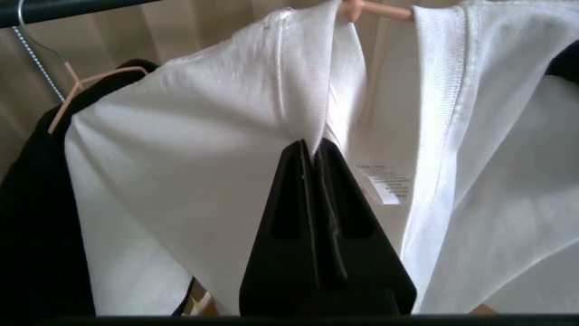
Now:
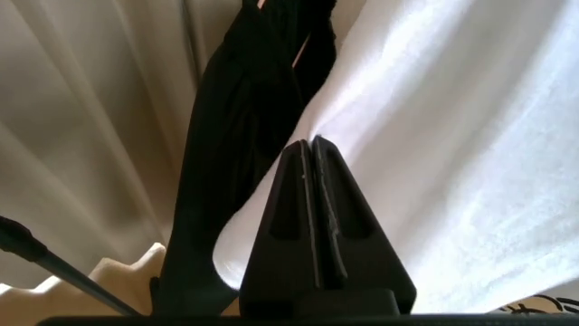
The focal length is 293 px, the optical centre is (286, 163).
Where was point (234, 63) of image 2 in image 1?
[25, 175]
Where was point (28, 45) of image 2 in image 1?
out of view
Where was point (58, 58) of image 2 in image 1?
out of view
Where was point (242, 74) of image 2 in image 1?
[36, 182]
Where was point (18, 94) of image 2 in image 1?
out of view
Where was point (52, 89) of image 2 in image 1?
out of view
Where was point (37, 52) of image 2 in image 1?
out of view
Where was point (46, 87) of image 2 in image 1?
out of view
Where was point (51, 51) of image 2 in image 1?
out of view
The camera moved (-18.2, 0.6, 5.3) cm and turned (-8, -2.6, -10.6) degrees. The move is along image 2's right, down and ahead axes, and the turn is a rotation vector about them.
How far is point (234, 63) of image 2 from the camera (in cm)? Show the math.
Match in image 1: (25, 175)
Lens distortion: small
With the camera's turn undone = (25, 175) rotated by (8, 2.6, 10.6) degrees = (50, 88)
Disparity in x = 50 − 234 = -184 px
Pixels from centre = 50 − 286 = -236 px
Depth = (focal length × move right − pixels from centre × move ahead) / disparity = (293 × (-18.2) − (-236) × 5.3) / (-184) = (-5332.6 − (-1250.8)) / (-184) = -4081.8 / (-184) = 22.2 cm
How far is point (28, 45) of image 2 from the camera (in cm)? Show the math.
Match in image 1: out of view, so can't triangulate
Estimated depth ≈ 43.9 cm
